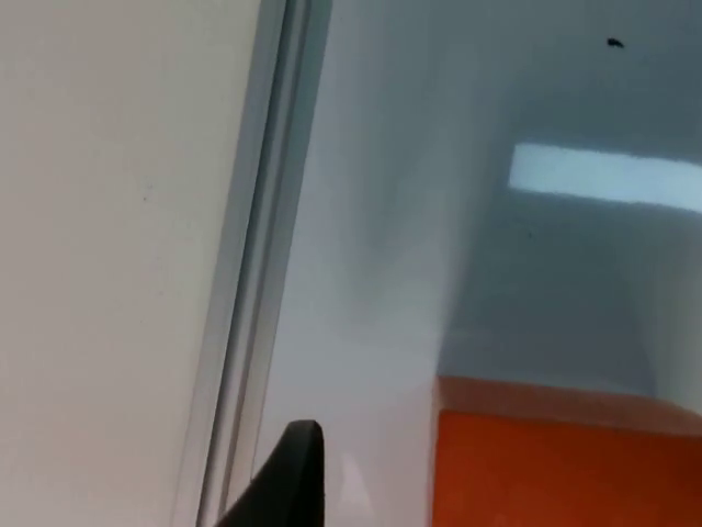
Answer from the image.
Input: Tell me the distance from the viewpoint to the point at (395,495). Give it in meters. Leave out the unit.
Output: 0.164
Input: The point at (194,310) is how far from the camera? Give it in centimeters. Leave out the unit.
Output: 17.3
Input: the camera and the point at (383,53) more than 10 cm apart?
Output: yep
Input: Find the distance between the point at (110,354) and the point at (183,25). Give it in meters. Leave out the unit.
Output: 0.088
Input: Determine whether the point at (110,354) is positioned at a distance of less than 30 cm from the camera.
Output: yep
